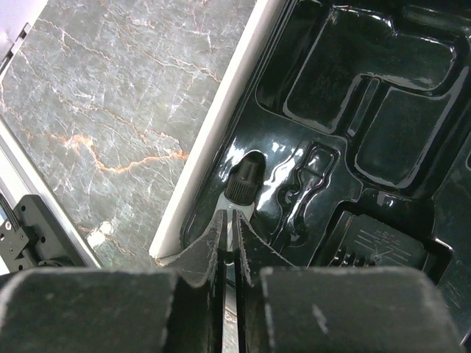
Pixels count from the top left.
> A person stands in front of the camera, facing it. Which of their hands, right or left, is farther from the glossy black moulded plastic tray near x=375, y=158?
right
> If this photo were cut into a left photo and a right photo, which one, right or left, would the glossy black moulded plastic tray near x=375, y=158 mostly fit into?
right
